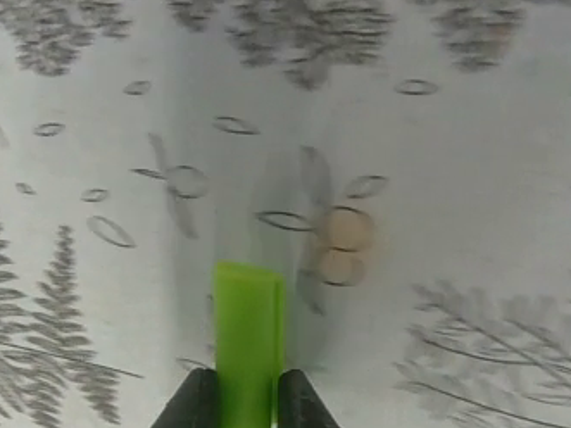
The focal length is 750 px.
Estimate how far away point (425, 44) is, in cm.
12.1
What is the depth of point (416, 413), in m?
0.152
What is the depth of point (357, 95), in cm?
12.8
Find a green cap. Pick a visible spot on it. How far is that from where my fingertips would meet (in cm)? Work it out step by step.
Where the fingertips would meet: at (248, 387), depth ≈ 14.9 cm
Green cap: at (247, 285), depth ≈ 13.6 cm
Forward = object depth - fingertip depth = 13.6 - 14.9 = -1.3 cm
Right of the fingertips ≈ 0.0 cm
Down from the fingertips ≈ -2.0 cm
Straight-line distance = √(forward² + right² + down²) = √((-1.3)² + 0.0² + (-2.0)²) = 2.4 cm
